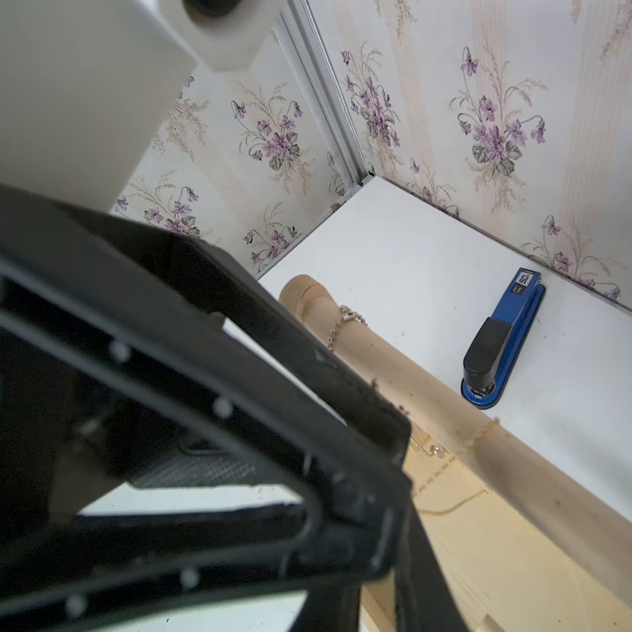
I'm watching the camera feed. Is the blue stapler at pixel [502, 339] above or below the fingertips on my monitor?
The blue stapler at pixel [502, 339] appears above the fingertips in the photo.
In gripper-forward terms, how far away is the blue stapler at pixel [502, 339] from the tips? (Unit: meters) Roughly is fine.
The gripper's remaining advance to be level with the blue stapler at pixel [502, 339] is 0.23 meters.
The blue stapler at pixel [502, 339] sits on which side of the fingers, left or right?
With the gripper as reference, the blue stapler at pixel [502, 339] sits to the right.
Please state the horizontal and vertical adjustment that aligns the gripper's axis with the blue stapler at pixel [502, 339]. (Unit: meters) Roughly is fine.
In the gripper's own frame, pointing the fingers straight at the blue stapler at pixel [502, 339] calls for a shift of 0.13 meters right and 0.09 meters down.
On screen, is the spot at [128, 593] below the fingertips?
Yes.
